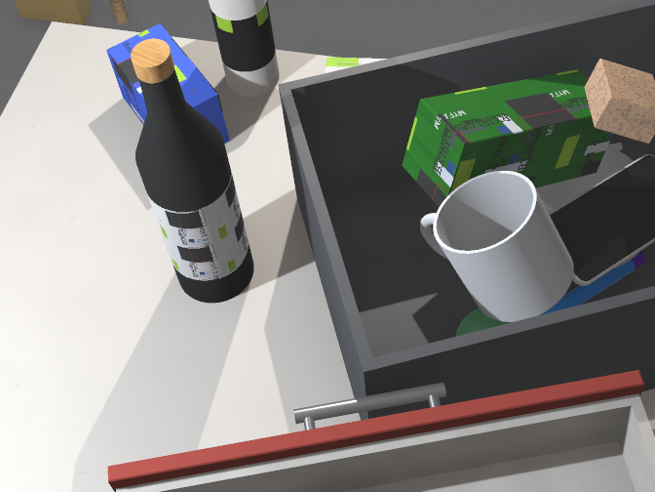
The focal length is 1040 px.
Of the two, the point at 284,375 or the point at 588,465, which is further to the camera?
the point at 284,375

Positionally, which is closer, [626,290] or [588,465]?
[588,465]

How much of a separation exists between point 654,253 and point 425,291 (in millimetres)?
224

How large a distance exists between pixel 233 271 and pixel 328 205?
0.452 feet

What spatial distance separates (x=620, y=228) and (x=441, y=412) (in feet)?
1.043

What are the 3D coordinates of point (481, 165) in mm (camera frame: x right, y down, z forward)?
(133, -69, 895)

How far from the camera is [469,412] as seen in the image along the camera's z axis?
734mm

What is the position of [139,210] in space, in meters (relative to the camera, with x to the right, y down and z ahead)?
(-0.195, -0.037, 1.083)

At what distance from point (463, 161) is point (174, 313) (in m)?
0.323

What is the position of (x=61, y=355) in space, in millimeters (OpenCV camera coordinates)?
(-253, 104, 992)

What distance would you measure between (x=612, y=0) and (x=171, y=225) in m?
1.467

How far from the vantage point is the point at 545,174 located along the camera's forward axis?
3.129ft

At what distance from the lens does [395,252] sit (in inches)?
40.39

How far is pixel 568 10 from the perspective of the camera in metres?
2.098

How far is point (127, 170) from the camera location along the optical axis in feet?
3.658

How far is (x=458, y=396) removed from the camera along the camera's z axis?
0.842m

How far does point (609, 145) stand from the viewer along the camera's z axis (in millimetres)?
1029

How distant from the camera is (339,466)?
2.452ft

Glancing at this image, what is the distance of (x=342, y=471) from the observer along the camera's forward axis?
0.757 metres

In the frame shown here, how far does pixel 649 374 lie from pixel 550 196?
0.223 metres
